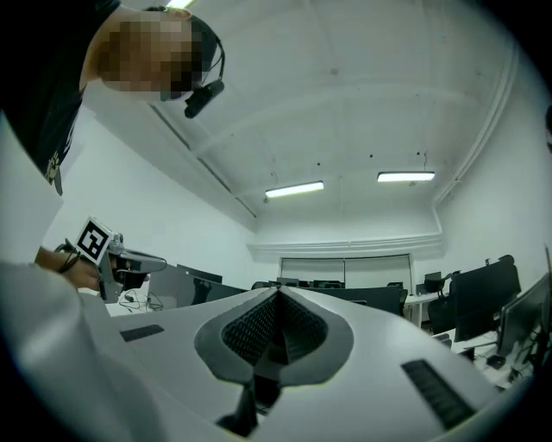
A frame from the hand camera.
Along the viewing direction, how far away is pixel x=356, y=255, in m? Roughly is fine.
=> 3.07 metres.
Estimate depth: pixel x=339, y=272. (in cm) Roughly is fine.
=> 331 centimetres.
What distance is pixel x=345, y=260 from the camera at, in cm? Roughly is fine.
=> 335 centimetres.
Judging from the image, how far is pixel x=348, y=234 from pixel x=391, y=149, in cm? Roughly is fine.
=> 218 centimetres.
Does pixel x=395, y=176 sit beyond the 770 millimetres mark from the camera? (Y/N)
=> Y.
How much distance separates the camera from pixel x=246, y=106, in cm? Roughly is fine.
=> 170 centimetres.
